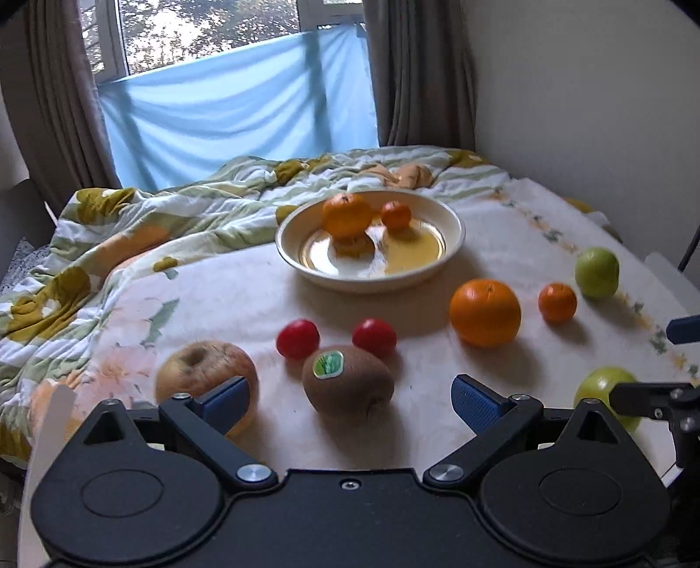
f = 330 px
The kiwi seen at column 346, row 381: how wide in millimetres? Number only. Answer: 47
which one closer to camera, the bowl seen at column 300, row 231 or the red fruit seen at column 300, row 338? Answer: red fruit
The green apple seen at column 596, row 265 and the kiwi seen at column 346, row 381: which is further from the camera? Answer: green apple
